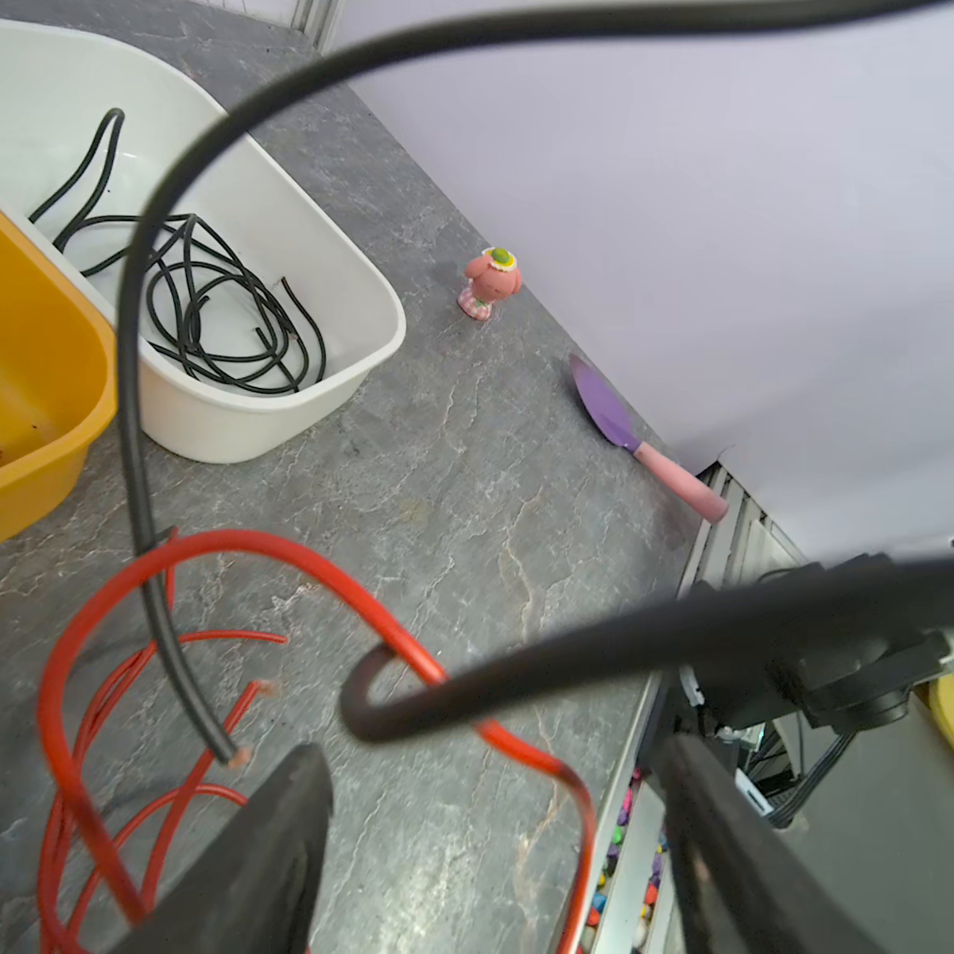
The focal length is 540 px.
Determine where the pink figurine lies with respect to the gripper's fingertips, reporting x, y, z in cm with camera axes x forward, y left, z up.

(38.7, -0.9, 21.3)

